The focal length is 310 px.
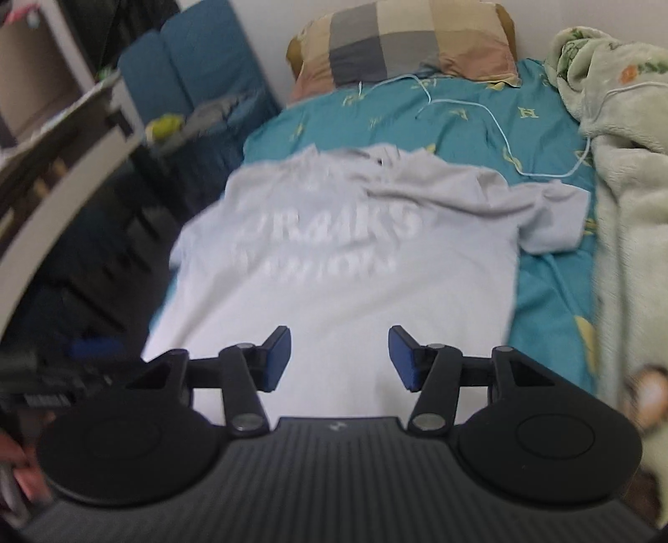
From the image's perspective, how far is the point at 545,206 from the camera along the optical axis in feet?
1.056

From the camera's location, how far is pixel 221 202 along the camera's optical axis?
1.881 feet

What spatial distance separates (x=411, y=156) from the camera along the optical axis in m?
0.429

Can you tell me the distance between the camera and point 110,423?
4.5cm

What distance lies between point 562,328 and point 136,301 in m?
1.473

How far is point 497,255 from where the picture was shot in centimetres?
31.0

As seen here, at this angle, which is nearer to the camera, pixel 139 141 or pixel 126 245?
pixel 139 141

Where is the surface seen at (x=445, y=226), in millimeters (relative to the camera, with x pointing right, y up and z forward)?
(130, 38, 364)

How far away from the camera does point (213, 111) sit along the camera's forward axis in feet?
3.274

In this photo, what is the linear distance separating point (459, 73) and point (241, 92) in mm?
932

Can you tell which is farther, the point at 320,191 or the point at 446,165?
the point at 320,191

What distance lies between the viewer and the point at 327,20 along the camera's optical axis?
85.1cm

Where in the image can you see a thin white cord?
(504,135)

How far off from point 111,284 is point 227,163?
96.4 centimetres

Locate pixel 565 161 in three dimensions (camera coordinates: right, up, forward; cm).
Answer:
(38.6, 16.2, 40.8)

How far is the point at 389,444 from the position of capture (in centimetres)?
5.0

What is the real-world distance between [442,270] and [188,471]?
305 millimetres
